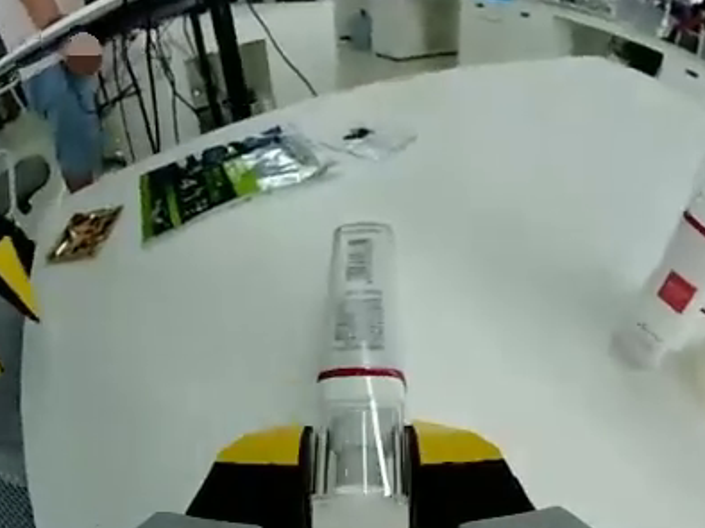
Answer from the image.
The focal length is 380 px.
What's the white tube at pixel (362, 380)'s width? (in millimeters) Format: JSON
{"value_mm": 24}

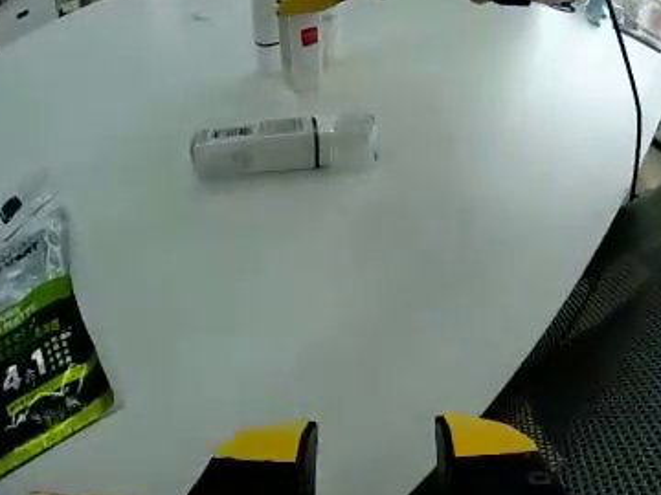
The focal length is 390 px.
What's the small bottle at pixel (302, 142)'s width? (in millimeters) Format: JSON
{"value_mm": 32}

